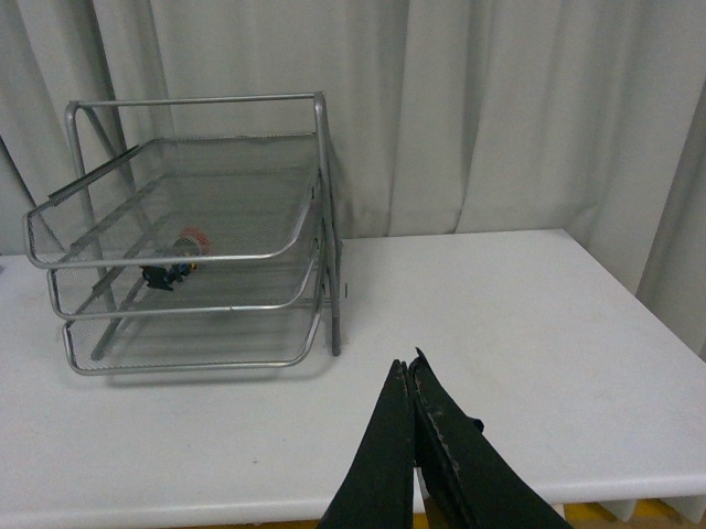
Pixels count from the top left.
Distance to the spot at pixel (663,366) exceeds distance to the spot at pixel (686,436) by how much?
That's about 0.076m.

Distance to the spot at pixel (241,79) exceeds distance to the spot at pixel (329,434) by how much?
That's about 0.186m.

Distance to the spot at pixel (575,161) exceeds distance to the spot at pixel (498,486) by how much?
That's about 0.612m.

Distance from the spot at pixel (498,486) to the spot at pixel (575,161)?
0.719m or so.

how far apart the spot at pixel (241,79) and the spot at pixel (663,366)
That's roughly 0.619m.

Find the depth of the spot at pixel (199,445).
Around 0.403m.

